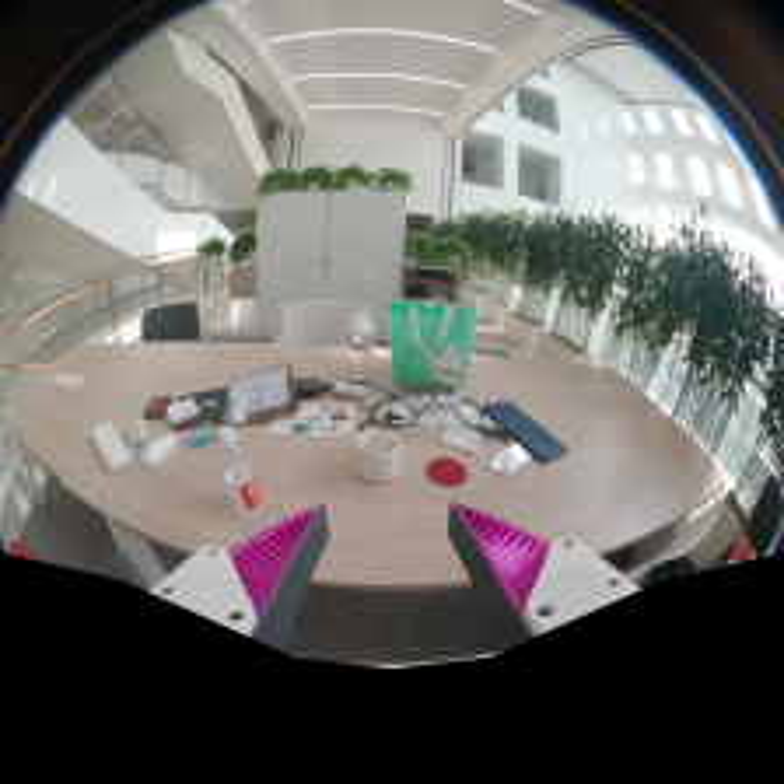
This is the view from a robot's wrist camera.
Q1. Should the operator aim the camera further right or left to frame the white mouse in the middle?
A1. Left.

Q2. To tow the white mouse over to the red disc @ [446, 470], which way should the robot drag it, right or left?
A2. Right.

